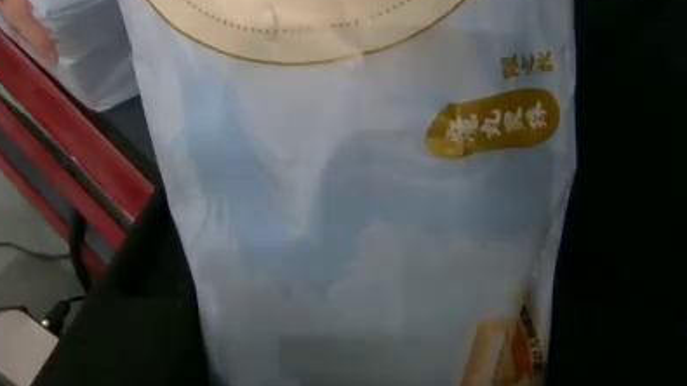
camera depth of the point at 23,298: 1115 mm
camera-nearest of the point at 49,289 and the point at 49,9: the point at 49,9
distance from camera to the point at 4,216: 1138 mm
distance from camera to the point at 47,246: 1142 mm
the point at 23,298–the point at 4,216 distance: 176 mm
